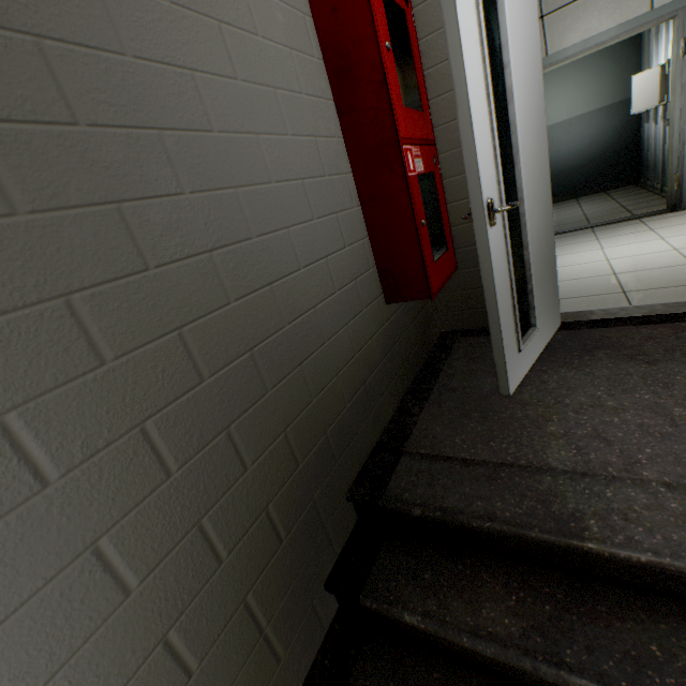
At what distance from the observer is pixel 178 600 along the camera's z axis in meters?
0.89

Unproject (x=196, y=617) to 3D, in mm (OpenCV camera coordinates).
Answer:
(-398, 748, 933)

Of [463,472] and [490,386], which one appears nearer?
[463,472]

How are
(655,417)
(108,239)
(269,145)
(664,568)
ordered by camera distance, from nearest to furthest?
(108,239) < (664,568) < (269,145) < (655,417)

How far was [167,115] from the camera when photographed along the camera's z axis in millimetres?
951

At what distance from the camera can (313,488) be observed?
4.54 ft

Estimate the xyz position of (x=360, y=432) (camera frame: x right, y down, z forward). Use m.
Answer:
(0.09, 0.45, 1.72)

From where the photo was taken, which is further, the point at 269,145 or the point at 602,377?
the point at 602,377

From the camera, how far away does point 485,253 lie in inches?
63.9

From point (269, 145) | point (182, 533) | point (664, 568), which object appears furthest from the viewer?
point (269, 145)

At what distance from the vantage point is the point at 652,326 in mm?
2115

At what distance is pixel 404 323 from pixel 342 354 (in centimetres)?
80

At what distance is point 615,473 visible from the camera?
1286 millimetres

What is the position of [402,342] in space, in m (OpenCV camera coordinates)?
(0.39, 0.00, 2.24)

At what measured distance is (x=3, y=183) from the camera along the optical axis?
2.16 feet

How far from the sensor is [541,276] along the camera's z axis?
212cm

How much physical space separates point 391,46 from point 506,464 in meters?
1.99

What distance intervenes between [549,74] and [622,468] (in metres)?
8.83

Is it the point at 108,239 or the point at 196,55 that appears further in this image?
the point at 196,55

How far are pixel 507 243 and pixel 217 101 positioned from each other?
54.8 inches

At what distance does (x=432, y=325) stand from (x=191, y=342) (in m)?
2.15

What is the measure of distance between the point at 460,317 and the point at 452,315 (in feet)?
0.21

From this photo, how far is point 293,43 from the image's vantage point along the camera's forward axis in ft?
4.75
